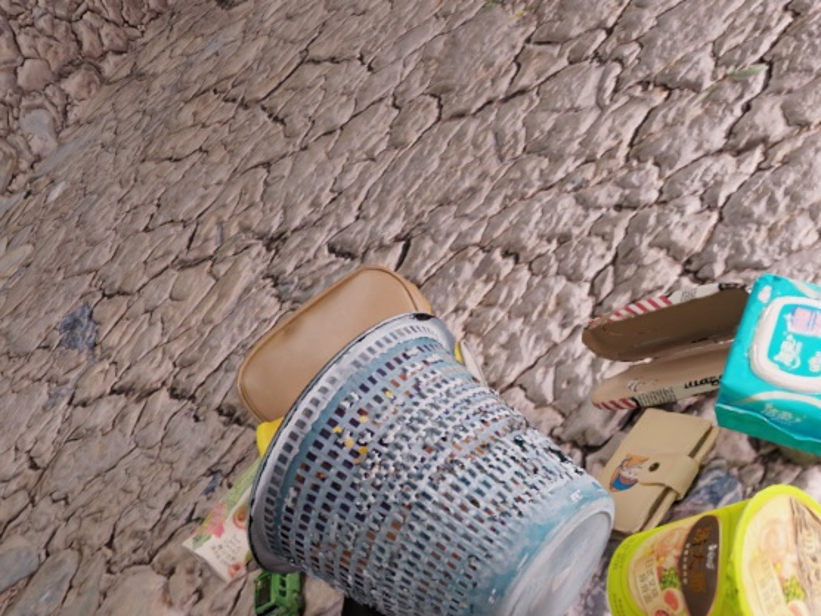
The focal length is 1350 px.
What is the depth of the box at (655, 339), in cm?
107.3
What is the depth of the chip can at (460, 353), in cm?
125.6
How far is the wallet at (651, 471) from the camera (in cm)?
103.4
